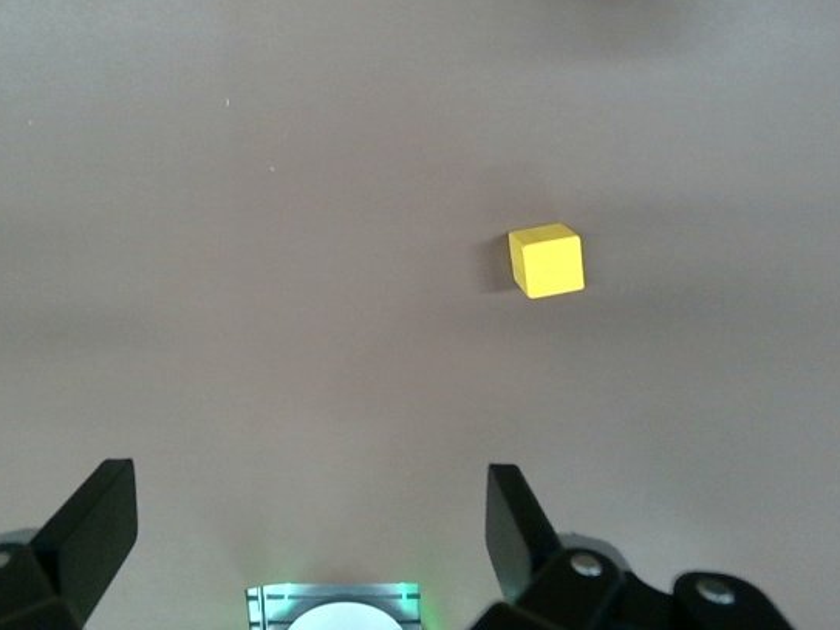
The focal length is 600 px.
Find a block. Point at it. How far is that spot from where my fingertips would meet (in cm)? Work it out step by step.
Where the fingertips would meet: at (317, 479), depth ≈ 16.4 cm
Block: at (546, 262), depth ≈ 50.7 cm
Forward = object depth - fingertip depth = 50.7 - 16.4 = 34.3 cm
Right of the fingertips ≈ 17.2 cm
Down from the fingertips ≈ -5.9 cm
Distance = sqrt(forward^2 + right^2 + down^2) = sqrt(34.3^2 + 17.2^2 + (-5.9)^2) = 38.8 cm
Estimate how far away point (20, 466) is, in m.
0.619
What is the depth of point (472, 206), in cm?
53.9
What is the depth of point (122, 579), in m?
0.665
